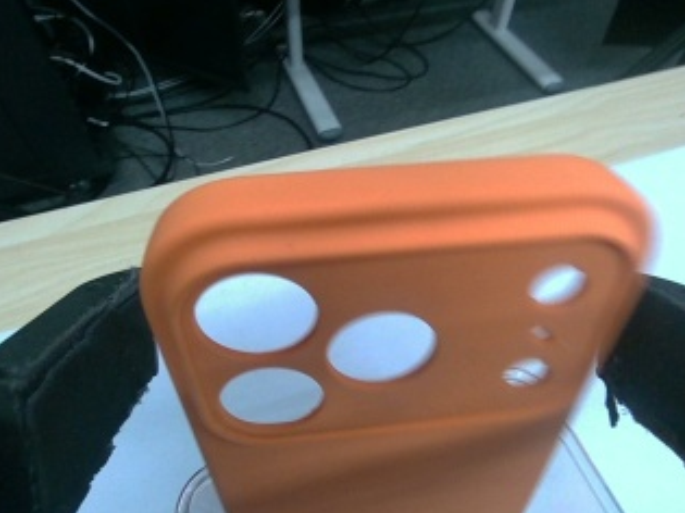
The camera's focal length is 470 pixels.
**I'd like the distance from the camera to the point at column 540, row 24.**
Roughly 1730 mm from the viewpoint.

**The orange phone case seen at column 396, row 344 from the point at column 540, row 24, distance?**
Just about 1892 mm.

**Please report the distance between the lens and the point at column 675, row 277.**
The depth is 242 mm.

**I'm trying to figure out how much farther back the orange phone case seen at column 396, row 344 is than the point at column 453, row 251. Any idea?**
About 150 mm further away.

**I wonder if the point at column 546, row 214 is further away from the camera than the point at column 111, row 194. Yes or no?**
No.

